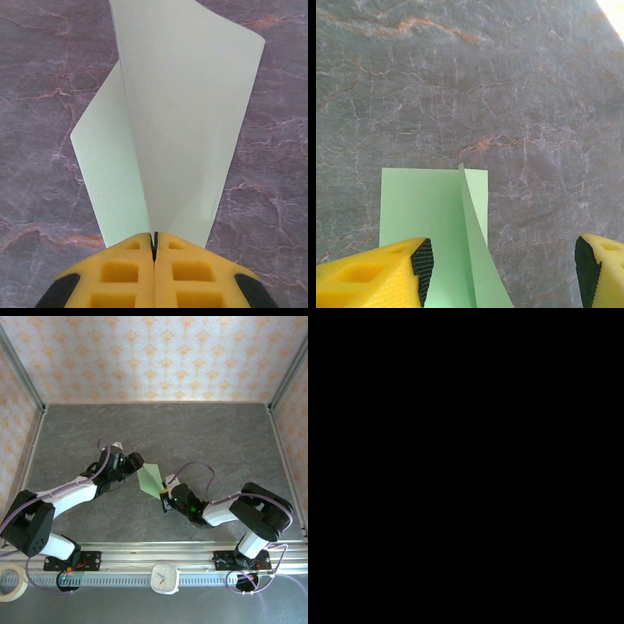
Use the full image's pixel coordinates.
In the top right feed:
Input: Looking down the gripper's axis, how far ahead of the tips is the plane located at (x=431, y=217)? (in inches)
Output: Something like 3.2 inches.
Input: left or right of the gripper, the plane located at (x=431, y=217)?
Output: It's left for the plane located at (x=431, y=217).
